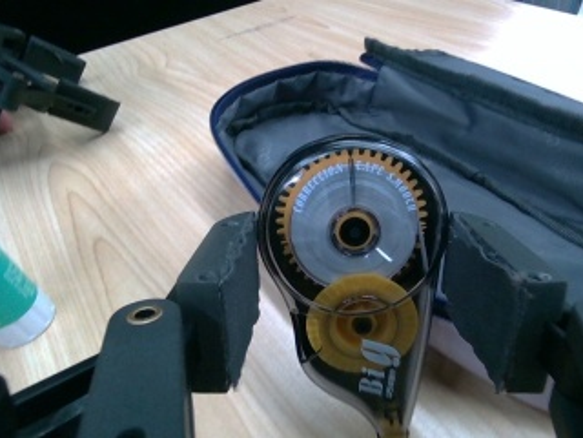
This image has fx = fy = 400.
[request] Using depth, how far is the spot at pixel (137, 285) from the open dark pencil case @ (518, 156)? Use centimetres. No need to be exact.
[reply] 19 cm
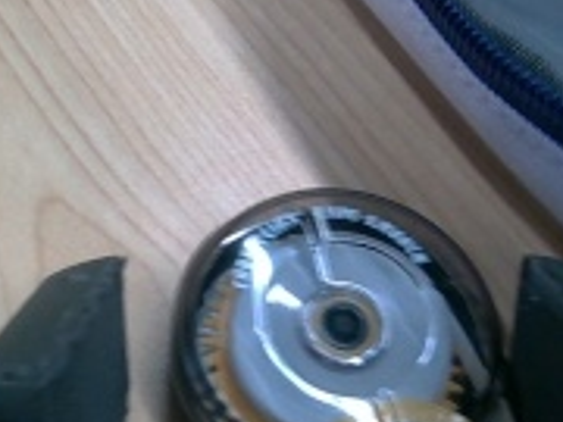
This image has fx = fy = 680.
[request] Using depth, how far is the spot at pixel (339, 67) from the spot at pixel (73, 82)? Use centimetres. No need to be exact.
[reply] 6 cm
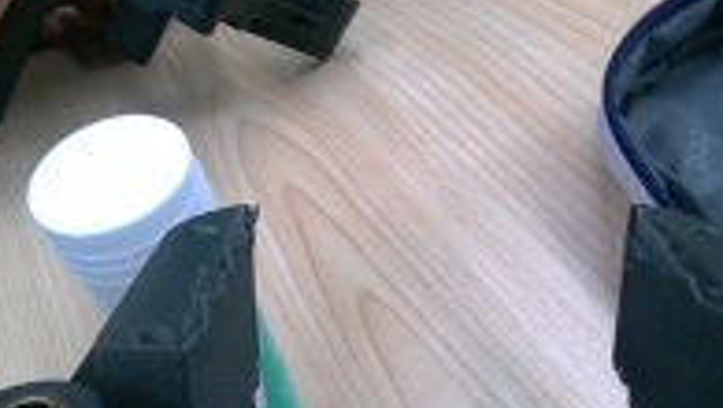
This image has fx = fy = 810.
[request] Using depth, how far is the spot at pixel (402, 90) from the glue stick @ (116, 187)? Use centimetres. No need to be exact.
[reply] 17 cm
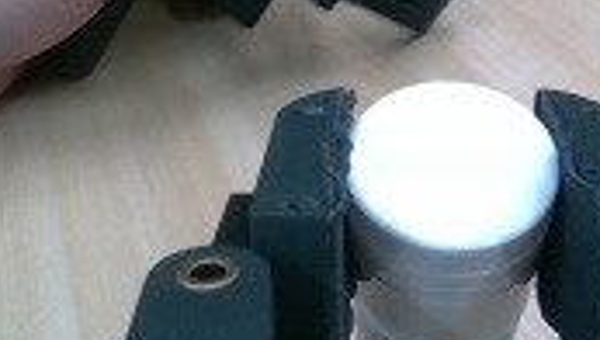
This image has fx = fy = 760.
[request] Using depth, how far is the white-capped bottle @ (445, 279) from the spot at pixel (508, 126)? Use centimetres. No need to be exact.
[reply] 2 cm
